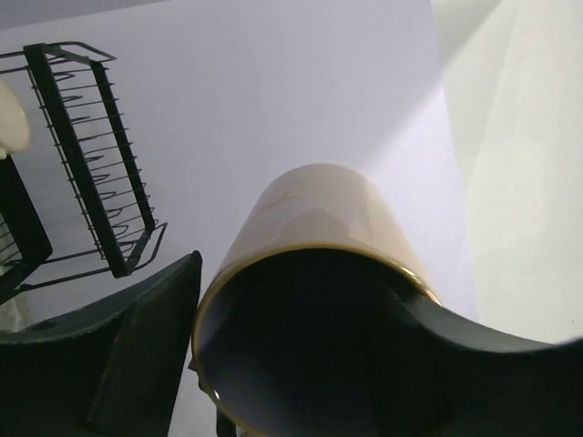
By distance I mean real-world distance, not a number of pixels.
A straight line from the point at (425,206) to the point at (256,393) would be 69 centimetres long.
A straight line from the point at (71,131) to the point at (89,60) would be 19 centimetres long.
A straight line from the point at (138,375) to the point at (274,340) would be 8 centimetres long.
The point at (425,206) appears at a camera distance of 75 centimetres.
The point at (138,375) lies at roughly 9 centimetres from the camera.
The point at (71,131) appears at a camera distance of 37 centimetres.
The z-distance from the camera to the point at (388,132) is 73 centimetres.
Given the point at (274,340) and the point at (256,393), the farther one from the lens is the point at (274,340).
